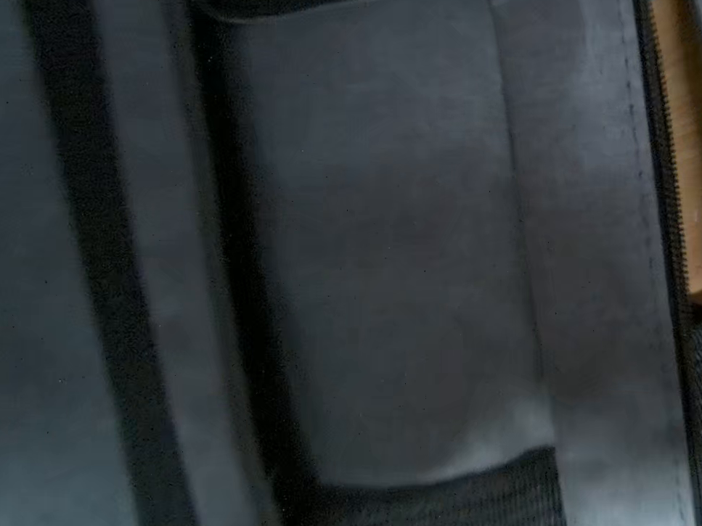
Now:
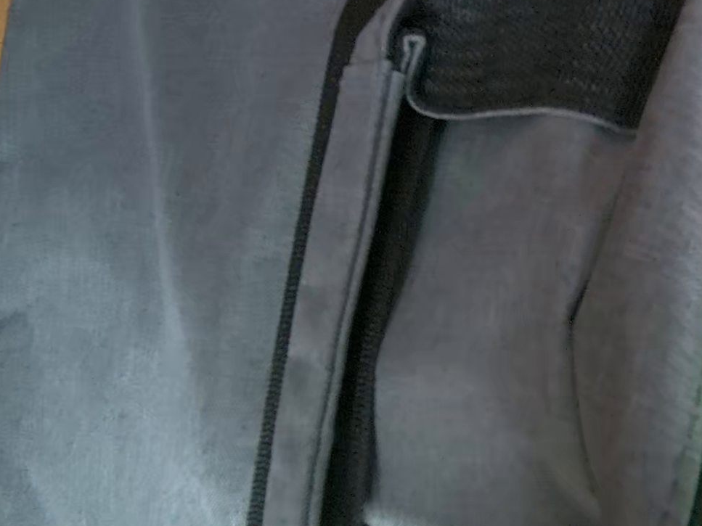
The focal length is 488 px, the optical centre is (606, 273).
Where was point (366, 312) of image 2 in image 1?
moved
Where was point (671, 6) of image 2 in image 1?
moved
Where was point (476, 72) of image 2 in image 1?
moved
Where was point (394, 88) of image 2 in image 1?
moved
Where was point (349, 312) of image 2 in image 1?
moved
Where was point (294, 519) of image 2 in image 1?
moved
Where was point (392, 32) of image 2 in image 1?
moved
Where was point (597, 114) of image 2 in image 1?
moved
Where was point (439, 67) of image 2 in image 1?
moved
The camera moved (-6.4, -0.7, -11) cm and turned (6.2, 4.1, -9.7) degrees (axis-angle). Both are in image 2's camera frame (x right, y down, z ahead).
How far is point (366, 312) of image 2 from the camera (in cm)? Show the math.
In image 1: it moved, so can't triangulate
Estimated depth ≈ 11.2 cm
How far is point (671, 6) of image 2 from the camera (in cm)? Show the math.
In image 1: it moved, so can't triangulate
Estimated depth ≈ 10.3 cm
